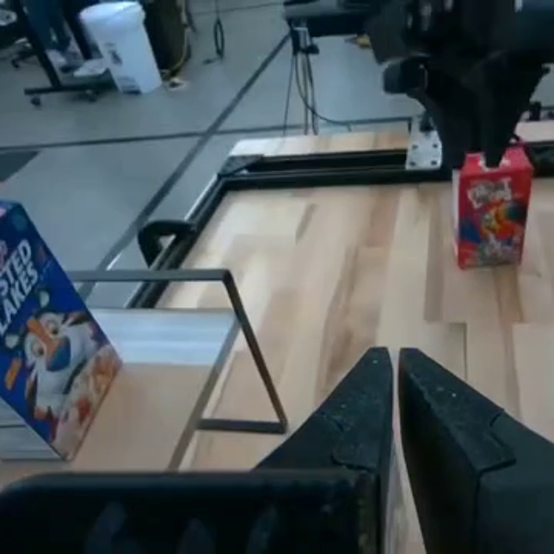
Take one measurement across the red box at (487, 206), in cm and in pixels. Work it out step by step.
Physical size ~ 7.4 cm
Endpoints: (454, 206), (527, 206)
Apparent size = 527 - 454 = 73 px
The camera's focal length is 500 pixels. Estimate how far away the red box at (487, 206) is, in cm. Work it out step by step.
Depth = focal length * physical size / apparent size = 500 * 7.4 / 73 = 50.7 cm
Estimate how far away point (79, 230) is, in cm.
246.6
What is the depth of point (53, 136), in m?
3.50
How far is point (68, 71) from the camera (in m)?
4.19
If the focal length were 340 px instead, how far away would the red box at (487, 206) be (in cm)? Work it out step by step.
Depth = focal length * physical size / apparent size = 340 * 7.4 / 73 = 34.5 cm
